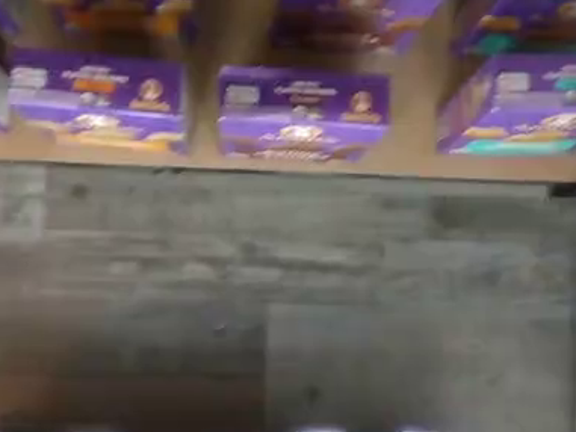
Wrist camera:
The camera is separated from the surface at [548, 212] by 102.3 cm.
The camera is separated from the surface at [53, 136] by 86.3 cm.
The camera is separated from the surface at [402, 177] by 98.7 cm.
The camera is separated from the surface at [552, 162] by 95.3 cm.
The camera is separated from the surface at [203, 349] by 98.3 cm.
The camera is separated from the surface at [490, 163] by 94.9 cm.
